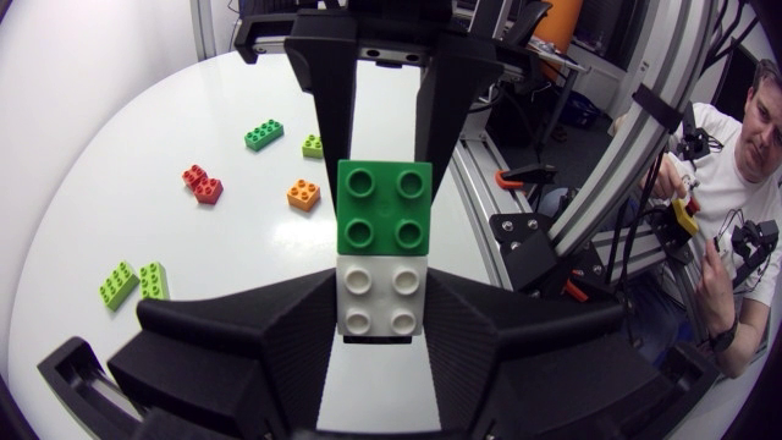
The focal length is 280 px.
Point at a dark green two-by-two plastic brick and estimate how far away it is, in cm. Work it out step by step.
Location: (384, 188)
Opposite edges: (384, 161), (384, 254)
Size in the image = 254 − 161 = 93 px
Actual size ≈ 3.1 cm
Depth = focal length × actual size / size in the image = 280 × 3.1 / 93 = 9.3 cm
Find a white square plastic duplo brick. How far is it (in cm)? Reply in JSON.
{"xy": [381, 281], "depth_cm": 9.0}
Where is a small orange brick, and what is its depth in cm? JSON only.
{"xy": [306, 191], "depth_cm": 34.2}
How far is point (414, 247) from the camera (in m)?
0.09
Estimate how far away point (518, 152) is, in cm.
174.2
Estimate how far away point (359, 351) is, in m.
0.24
